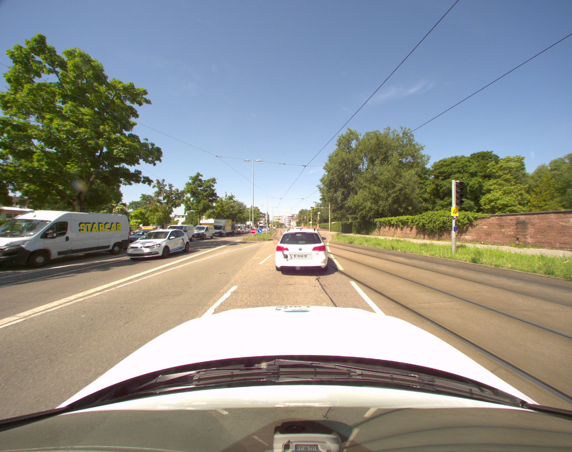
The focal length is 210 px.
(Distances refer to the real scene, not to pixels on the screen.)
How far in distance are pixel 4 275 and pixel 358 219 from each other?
3334 centimetres

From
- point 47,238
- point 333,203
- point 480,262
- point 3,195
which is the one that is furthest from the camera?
point 333,203

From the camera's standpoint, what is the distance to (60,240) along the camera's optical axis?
990cm

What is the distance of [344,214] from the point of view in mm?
43355

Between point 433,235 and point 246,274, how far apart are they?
19.9 m

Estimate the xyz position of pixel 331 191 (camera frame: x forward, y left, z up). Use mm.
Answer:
(40000, -7778, 6235)

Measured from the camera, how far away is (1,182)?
12.7 meters

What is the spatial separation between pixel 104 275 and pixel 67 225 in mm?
6002

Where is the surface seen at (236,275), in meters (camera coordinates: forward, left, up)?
(6.69, 1.67, -1.57)

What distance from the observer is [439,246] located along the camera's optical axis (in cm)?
1110

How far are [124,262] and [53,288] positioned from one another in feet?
14.8

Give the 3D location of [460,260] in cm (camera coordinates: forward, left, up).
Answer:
(870, -692, -145)

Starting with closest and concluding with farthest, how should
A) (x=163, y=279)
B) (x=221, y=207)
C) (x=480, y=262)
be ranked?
(x=163, y=279), (x=480, y=262), (x=221, y=207)

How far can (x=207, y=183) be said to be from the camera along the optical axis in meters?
35.0

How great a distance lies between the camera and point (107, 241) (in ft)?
41.0

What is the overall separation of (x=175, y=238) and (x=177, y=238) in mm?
126

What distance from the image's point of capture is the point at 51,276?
23.3 feet

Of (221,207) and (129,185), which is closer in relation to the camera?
(129,185)

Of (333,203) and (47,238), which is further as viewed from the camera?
(333,203)

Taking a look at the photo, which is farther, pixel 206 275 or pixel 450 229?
pixel 450 229

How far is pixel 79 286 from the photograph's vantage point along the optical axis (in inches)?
219

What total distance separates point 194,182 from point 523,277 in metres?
37.9

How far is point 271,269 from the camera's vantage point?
735cm
